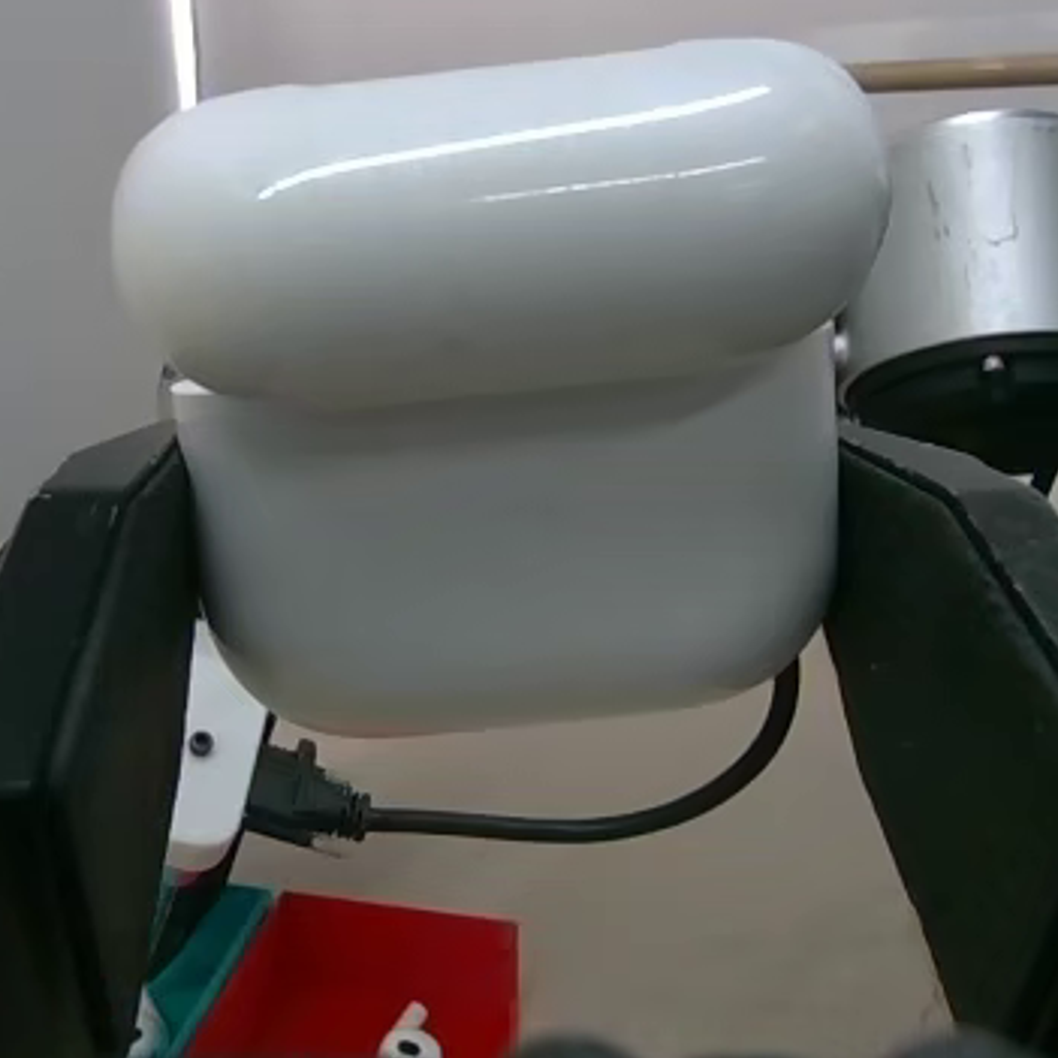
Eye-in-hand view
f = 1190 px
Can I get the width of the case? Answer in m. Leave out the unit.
0.047
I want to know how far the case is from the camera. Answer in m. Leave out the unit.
0.085
